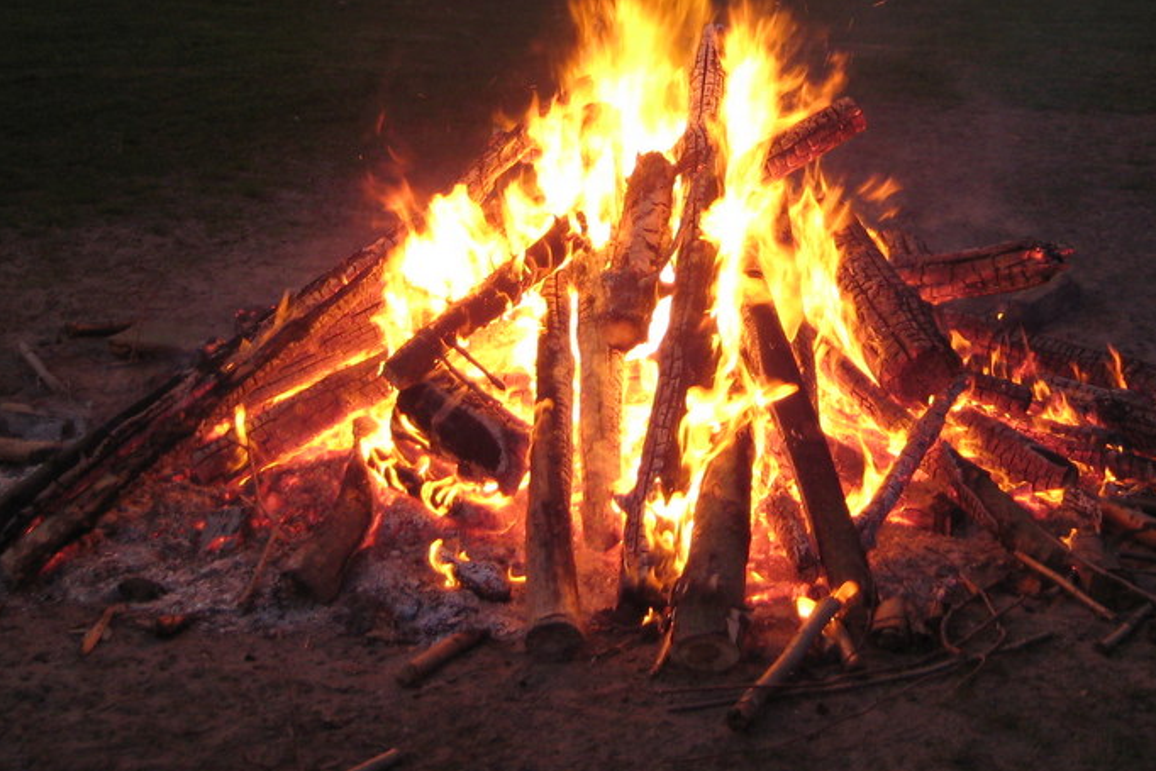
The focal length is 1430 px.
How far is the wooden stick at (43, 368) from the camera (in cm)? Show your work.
Edges: (17, 340), (64, 395)
Real span ≈ 25.1 cm
Span in pixels = √((64 - 17)² + (395 - 340)²) = 72 px
Distance = focal length × real span / span in pixels = 1430 × 25.1 / 72 = 498.5 cm
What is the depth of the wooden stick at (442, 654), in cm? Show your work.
Edges: (398, 685), (482, 628)
Real span ≈ 23.5 cm
Span in pixels = √((482 - 398)² + (685 - 628)²) = 102 px
Distance = focal length × real span / span in pixels = 1430 × 23.5 / 102 = 329.5 cm
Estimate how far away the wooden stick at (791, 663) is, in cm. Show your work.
Edges: (855, 582), (730, 725)
Real span ≈ 42.1 cm
Span in pixels = √((855 - 730)² + (725 - 582)²) = 190 px
Distance = focal length × real span / span in pixels = 1430 × 42.1 / 190 = 316.9 cm
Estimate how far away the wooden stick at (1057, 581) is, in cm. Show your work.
Edges: (1014, 551), (1113, 618)
Real span ≈ 29.0 cm
Span in pixels = √((1113 - 1014)² + (618 - 551)²) = 120 px
Distance = focal length × real span / span in pixels = 1430 × 29.0 / 120 = 345.6 cm
